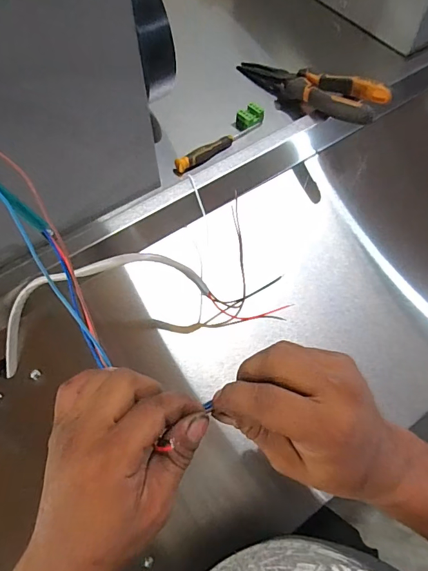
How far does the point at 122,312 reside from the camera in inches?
20.38

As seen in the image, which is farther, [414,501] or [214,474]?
[214,474]

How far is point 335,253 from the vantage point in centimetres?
50.4

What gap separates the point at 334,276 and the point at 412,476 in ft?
0.904

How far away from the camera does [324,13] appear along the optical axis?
66.0cm

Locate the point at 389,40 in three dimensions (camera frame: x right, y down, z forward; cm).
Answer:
(25.6, -35.6, 58.9)

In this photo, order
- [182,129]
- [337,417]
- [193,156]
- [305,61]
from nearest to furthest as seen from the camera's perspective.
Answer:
[337,417], [193,156], [305,61], [182,129]

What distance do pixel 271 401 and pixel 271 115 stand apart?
42.2 centimetres

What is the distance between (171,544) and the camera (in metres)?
0.443

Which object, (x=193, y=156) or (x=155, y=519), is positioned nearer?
(x=155, y=519)

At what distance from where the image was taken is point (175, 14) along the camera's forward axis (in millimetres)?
787

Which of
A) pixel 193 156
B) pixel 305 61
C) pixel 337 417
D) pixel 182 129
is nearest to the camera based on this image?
pixel 337 417

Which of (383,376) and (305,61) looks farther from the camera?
(305,61)

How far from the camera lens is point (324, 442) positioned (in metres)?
0.224

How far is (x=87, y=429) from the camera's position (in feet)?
0.751

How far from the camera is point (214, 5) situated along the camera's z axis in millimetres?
804

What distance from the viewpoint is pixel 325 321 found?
0.487 meters

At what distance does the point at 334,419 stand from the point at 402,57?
1.915 feet

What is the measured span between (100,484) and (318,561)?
199mm

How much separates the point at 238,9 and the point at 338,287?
63.7 centimetres

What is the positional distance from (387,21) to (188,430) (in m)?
0.632

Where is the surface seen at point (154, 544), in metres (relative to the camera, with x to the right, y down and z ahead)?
(-0.065, 0.281, 0.439)

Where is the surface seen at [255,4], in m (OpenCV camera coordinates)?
(0.078, -0.529, 0.762)
